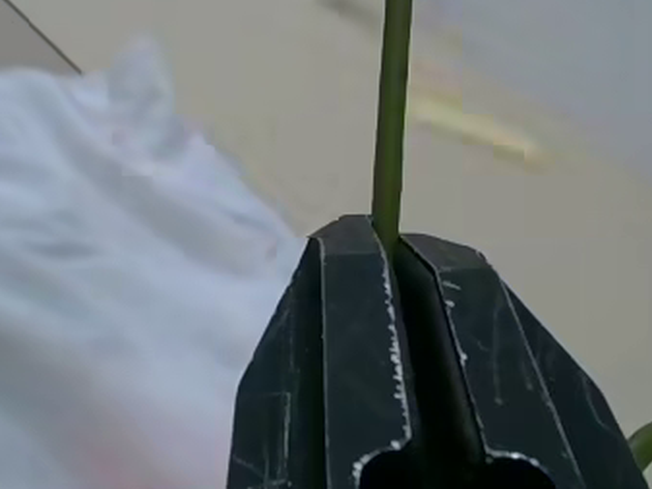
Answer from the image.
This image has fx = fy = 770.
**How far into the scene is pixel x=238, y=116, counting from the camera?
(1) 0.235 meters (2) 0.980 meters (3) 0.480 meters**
3

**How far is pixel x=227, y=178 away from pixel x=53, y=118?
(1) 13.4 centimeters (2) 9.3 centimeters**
2

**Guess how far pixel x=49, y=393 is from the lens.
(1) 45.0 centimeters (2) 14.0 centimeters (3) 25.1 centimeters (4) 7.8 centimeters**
3

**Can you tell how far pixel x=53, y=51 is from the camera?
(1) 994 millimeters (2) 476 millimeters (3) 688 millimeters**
2

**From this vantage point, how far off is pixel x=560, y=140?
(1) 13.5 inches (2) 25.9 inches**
2

